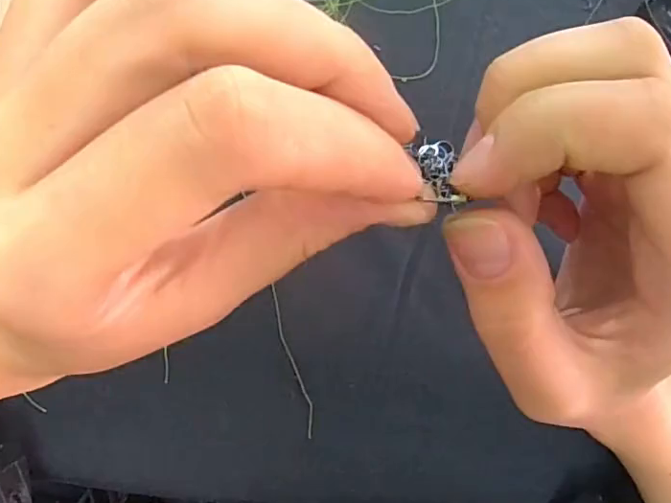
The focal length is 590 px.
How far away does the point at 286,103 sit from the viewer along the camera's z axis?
7.5cm

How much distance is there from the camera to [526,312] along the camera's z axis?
10.9cm

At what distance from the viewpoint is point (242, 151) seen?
0.234 ft

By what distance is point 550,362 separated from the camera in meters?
0.116

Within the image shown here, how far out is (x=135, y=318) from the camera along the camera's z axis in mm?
107

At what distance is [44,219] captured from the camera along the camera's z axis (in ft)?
0.237

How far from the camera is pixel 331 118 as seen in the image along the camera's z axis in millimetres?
82
